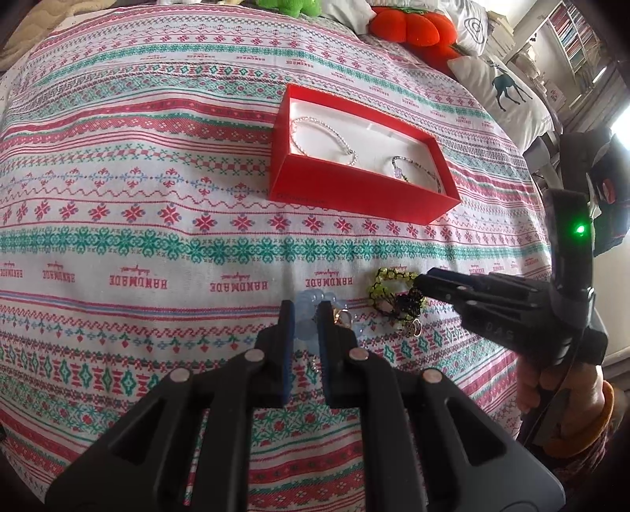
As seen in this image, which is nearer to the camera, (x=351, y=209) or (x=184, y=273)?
(x=184, y=273)

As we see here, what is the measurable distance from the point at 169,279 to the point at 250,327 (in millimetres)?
62

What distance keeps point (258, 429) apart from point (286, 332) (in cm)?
8.1

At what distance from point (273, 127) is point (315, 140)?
0.213ft

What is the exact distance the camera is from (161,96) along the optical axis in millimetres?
174

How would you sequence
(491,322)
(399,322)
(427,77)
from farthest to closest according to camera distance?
(427,77) > (399,322) > (491,322)

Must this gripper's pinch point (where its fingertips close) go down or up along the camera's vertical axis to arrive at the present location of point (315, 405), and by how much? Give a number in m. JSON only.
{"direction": "down", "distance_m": 0.070}

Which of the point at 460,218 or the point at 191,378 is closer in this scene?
the point at 191,378

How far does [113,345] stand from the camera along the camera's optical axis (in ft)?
0.358

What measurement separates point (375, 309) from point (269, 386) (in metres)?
0.140

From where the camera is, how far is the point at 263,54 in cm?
26.0

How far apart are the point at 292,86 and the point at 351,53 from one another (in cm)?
26.2

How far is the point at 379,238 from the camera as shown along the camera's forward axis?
0.704 ft

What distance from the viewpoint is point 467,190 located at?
1.038ft

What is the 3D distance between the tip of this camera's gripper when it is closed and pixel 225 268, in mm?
68

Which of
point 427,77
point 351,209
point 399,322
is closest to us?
point 399,322

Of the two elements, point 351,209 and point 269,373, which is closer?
point 269,373

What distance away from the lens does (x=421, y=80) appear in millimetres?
371

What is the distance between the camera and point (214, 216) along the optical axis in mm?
173

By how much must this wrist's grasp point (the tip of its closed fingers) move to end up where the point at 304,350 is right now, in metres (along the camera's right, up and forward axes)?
(0.000, -0.036, 0.028)

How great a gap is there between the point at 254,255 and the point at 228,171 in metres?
0.079

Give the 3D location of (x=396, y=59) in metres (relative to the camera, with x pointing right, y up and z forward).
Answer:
(0.193, 0.401, 0.369)

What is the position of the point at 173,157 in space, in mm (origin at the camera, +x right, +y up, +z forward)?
(-107, 74, 167)

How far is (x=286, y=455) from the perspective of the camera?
0.372 ft

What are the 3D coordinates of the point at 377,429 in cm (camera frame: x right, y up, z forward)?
(1.8, -4.6, 4.7)

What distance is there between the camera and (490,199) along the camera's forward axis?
1.127ft

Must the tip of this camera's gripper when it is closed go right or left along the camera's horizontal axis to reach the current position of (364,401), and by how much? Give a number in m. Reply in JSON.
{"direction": "right", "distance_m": 0.019}
